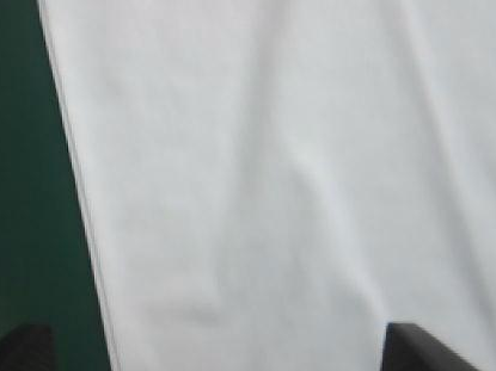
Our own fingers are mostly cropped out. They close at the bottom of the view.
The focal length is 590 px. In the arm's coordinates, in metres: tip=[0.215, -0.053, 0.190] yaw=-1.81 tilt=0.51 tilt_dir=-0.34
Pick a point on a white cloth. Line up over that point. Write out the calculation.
White cloth: pixel (329, 146)
Going straight down, the gripper lands at: (205, 328)
Offset right in the picture ~ 0.056 m
Offset up in the picture ~ 0.077 m
Picture right, in the arm's axes = (cos(yaw), sin(yaw)) = (cos(-1.81), sin(-1.81)) = (-0.237, -0.972)
Picture up, in the arm's axes = (-sin(yaw), cos(yaw)) = (0.972, -0.237)
Move = offset right * picture right + offset up * picture up = 0.056 * (-0.237, -0.972) + 0.077 * (0.972, -0.237) = (0.062, -0.073) m
New position = tip + move = (0.215, -0.053) + (0.062, -0.073) = (0.277, -0.126) m
Distance to move = sqrt(0.062**2 + (-0.073)**2) = 0.096 m
Lined up before moving (within 0.02 m)? 0.096 >= 0.02, so no
